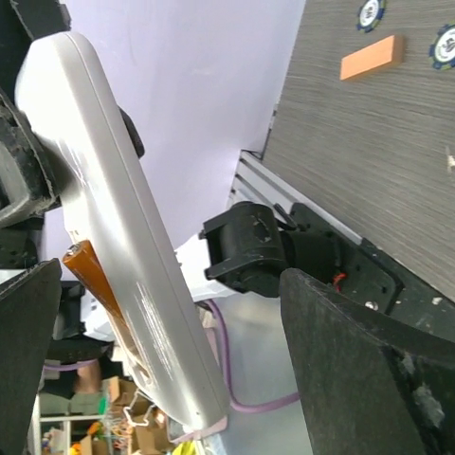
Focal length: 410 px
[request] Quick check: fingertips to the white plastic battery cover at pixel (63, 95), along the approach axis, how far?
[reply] Estimated 13 millimetres.
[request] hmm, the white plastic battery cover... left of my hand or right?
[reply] For the white plastic battery cover, it's left.
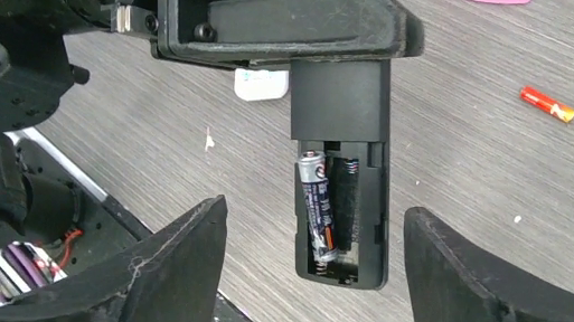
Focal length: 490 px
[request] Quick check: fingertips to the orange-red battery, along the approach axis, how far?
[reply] Estimated 196 millimetres.
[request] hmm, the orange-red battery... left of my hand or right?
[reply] For the orange-red battery, it's right.
